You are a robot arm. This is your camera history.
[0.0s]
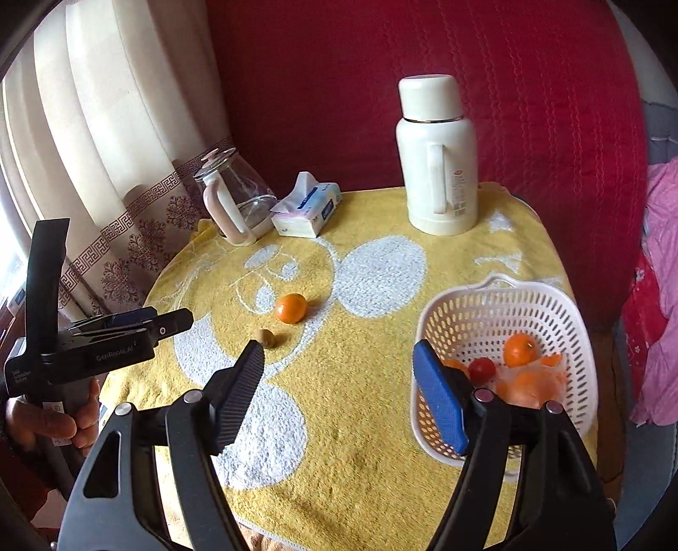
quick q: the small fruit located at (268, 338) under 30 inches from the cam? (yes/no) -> yes
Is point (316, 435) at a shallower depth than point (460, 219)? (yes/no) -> yes
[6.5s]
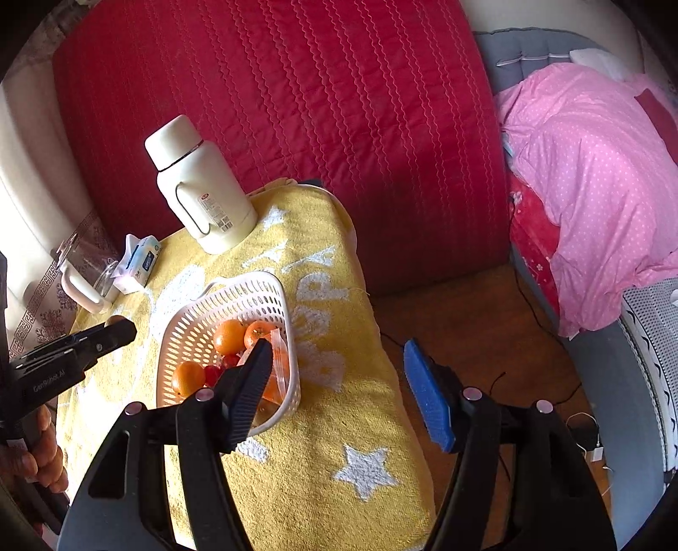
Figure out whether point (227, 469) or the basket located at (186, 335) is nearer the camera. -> point (227, 469)
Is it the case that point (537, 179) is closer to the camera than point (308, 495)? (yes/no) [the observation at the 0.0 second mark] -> no
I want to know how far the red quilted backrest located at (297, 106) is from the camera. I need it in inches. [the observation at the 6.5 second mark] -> ~28 inches
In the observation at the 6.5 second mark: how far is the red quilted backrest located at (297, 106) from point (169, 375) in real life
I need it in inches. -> ~32 inches
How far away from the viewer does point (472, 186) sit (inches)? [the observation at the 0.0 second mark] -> ~13 inches
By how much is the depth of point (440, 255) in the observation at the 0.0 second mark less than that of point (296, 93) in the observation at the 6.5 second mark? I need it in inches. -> 13 inches
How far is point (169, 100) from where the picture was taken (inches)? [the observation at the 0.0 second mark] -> ~25 inches
